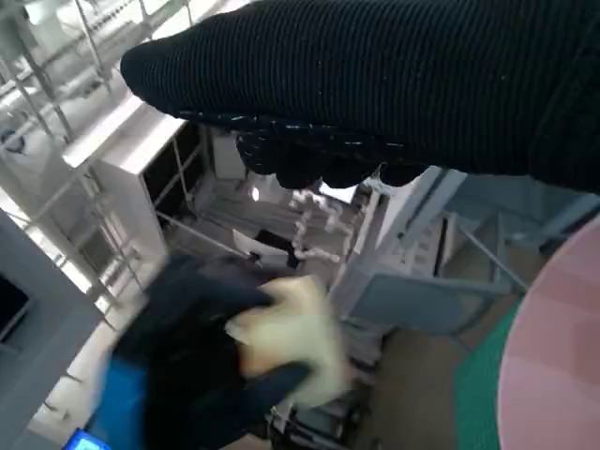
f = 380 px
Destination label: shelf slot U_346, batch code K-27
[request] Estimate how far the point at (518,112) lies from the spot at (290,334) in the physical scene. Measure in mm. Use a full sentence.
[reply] In the real scene, the spot at (290,334) and the point at (518,112) are separated by 149 mm, point to point.
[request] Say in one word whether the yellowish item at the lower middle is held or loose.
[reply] Held
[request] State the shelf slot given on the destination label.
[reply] Shelf slot U_346
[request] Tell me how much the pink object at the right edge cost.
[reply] The photo can't show its price.
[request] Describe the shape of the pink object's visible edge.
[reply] Its visible edge is curved, like part of a circle.
